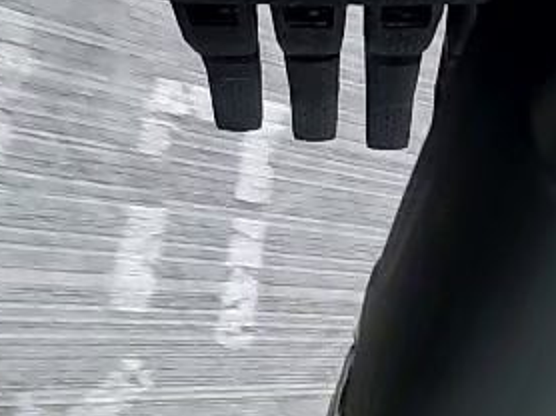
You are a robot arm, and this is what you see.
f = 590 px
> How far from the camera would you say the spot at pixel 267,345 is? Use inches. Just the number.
27.1
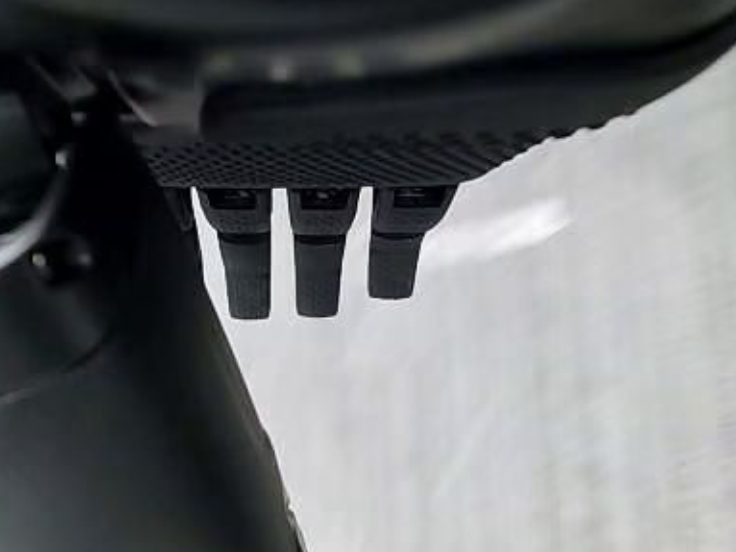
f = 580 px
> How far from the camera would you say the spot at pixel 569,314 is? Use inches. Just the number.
26.4
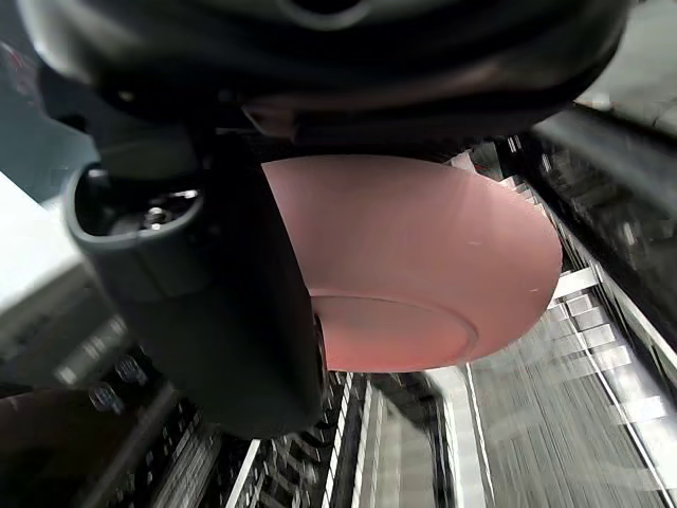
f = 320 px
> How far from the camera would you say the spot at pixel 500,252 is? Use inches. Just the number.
3.7
